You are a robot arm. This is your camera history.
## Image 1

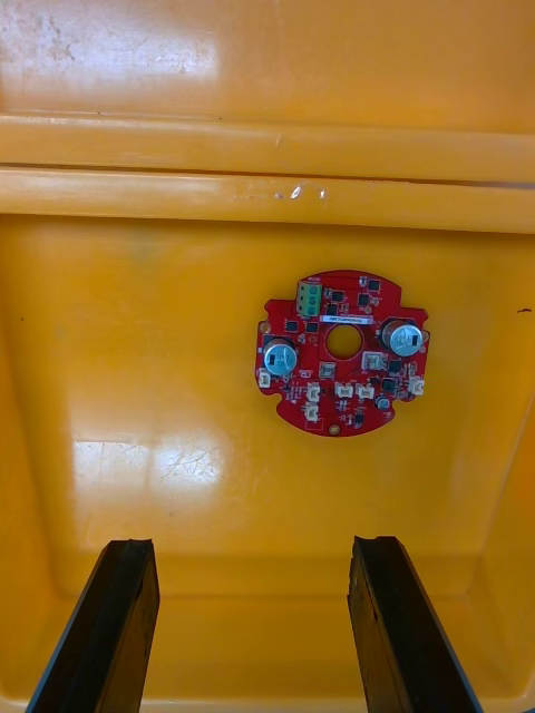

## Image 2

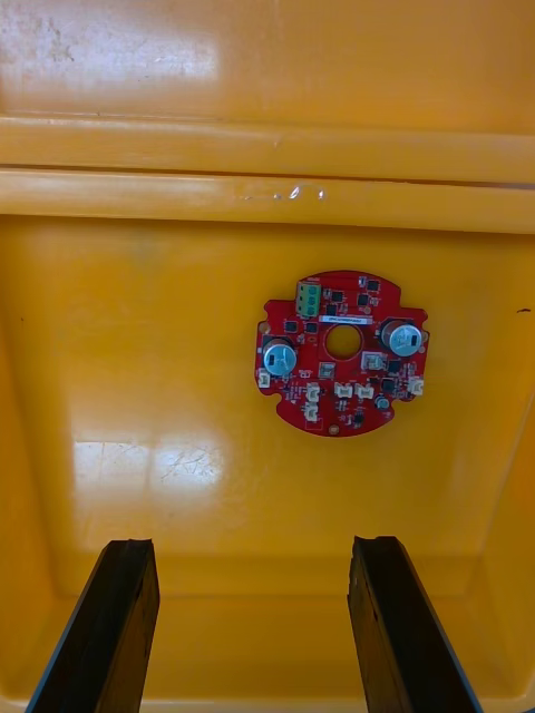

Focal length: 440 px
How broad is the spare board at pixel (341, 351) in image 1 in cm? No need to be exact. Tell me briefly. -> 9 cm, roughly.
